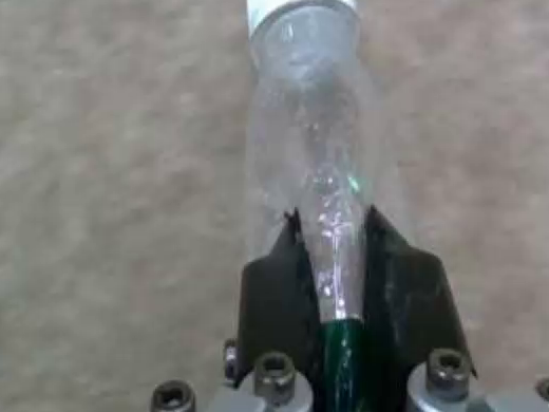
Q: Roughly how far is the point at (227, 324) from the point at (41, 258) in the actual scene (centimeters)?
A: 5.8 cm
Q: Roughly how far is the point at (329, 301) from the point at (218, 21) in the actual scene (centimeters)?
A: 10.2 cm
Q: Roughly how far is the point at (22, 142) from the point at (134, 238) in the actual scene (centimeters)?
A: 4.3 cm
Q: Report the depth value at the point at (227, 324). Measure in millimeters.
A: 155 mm
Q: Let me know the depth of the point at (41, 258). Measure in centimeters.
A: 15.5 cm
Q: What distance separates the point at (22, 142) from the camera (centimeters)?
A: 16.6 cm
